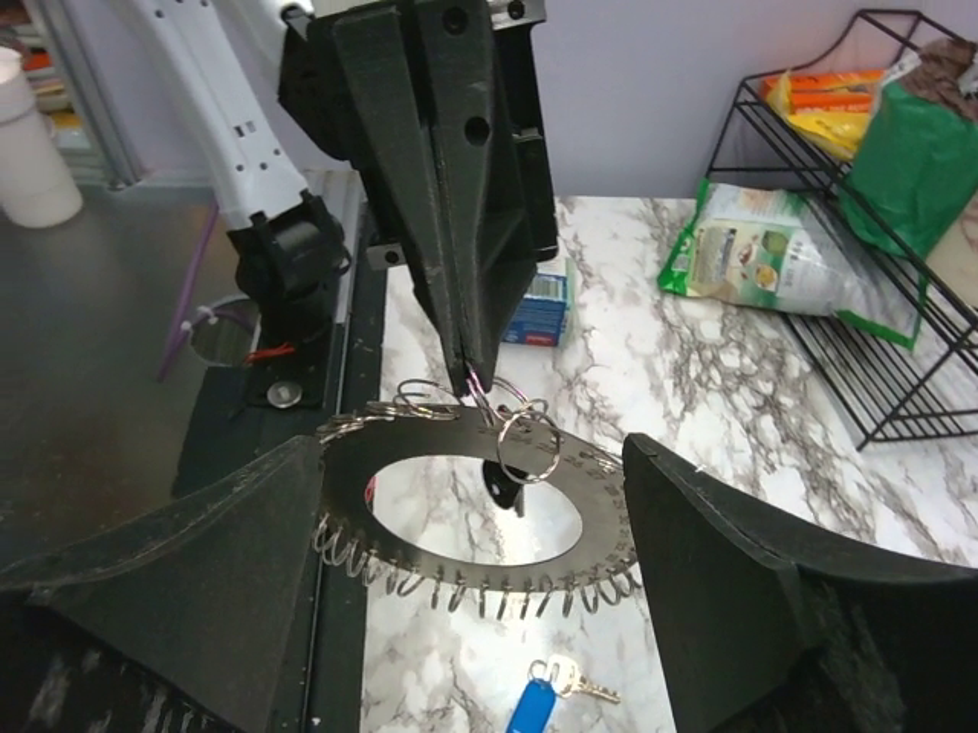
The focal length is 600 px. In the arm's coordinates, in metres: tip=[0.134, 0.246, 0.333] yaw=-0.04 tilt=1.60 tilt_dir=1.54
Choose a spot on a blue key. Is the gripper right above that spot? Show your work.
Blue key: at (538, 701)
Going straight down, the gripper lands at: (434, 726)
Error right in the image ≈ 0.068 m
Error up in the image ≈ 0.015 m
Image right, in the arm's axes = (cos(yaw), sin(yaw)) = (cos(-0.04), sin(-0.04)) = (0.999, -0.040)
Image up, in the arm's axes = (-sin(yaw), cos(yaw)) = (0.040, 0.999)
Move = error right × image right + error up × image up = 0.068 × (0.999, -0.040) + 0.015 × (0.040, 0.999) = (0.069, 0.012) m
New position = tip + move = (0.134, 0.246) + (0.069, 0.012) = (0.203, 0.258) m
Length of the move = √(0.069² + 0.012²) = 0.070 m
Lined up (within 0.02 m)? 0.070 ≥ 0.02, so no
